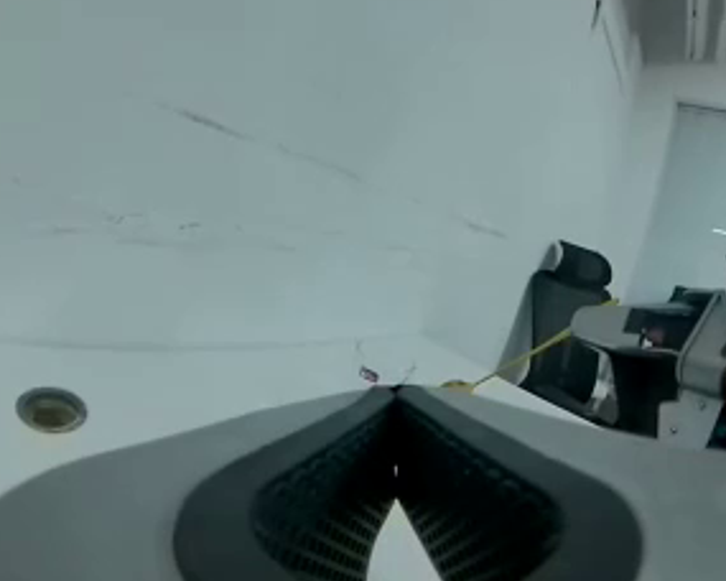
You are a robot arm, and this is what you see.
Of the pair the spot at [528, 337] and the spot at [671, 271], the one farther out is the spot at [671, 271].
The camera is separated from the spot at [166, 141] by 16.2 inches.
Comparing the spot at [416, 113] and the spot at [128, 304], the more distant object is the spot at [416, 113].
